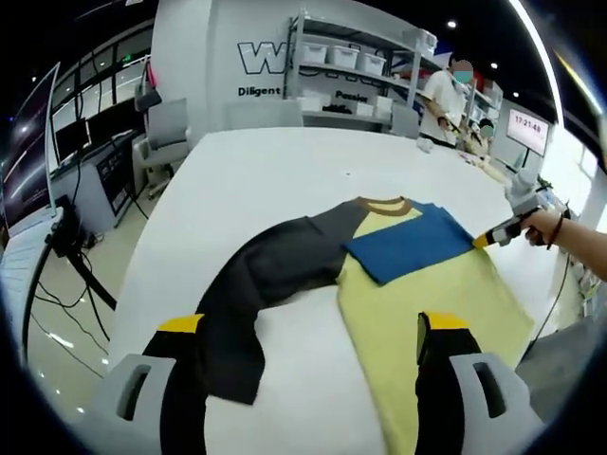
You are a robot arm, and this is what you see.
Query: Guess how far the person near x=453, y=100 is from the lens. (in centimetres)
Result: 103.5 centimetres
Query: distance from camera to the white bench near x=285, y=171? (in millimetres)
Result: 510 millimetres
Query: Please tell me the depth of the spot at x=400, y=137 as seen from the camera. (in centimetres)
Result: 109.8 centimetres
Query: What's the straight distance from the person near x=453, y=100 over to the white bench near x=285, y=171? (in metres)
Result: 1.580 metres
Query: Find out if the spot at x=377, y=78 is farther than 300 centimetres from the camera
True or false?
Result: false
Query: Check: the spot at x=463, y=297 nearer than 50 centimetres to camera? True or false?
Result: true
